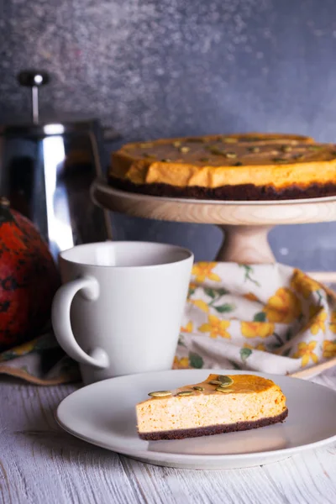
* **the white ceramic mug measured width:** 10.7 cm
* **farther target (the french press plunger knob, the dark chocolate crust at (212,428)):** the french press plunger knob
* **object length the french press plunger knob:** 5.7 cm
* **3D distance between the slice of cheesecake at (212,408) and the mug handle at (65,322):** 14.6 cm
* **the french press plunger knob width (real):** 2.7 cm
